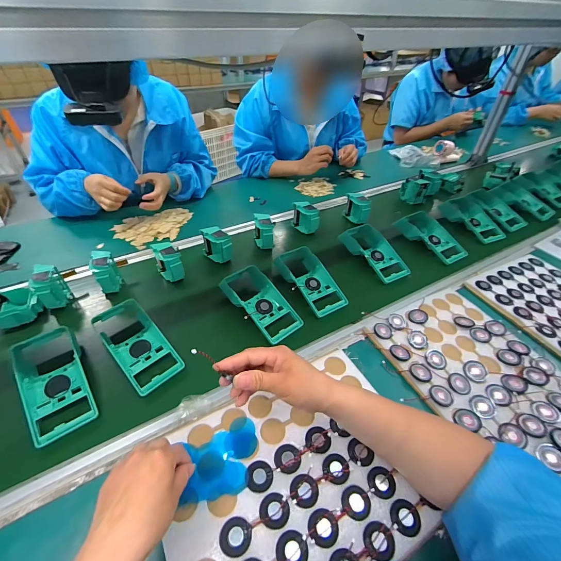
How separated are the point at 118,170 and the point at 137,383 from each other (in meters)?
0.676

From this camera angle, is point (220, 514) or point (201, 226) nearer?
point (220, 514)

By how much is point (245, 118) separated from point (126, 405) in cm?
102.2

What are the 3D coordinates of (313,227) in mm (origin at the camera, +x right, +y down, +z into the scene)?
(93, -149, 825)

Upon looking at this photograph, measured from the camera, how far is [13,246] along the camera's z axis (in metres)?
0.758

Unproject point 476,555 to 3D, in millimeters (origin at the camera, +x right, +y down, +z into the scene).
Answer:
(175, 246, 265)

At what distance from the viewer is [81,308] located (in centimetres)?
63.0

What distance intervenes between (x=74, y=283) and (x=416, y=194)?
40.11 inches

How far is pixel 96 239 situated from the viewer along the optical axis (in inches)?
33.26

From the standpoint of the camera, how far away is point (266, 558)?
31.4 cm

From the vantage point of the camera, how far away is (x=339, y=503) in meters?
0.351

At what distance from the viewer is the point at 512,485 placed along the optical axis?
0.935 feet

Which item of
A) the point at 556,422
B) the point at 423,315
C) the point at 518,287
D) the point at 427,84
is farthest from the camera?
the point at 427,84

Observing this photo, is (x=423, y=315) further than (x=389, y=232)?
No

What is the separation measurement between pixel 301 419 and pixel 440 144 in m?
1.287

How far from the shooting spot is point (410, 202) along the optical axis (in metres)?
1.018

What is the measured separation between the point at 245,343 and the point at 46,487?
0.322 meters

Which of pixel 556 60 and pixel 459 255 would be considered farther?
pixel 556 60

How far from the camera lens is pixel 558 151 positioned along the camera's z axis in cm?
137.6

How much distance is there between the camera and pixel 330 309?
618 mm

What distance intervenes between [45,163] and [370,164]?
3.921 feet

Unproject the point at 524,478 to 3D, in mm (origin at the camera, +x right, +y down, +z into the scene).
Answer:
(239, 194, 290)

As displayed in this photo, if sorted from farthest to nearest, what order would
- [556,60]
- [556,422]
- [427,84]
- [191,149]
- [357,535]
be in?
[556,60] → [427,84] → [191,149] → [556,422] → [357,535]
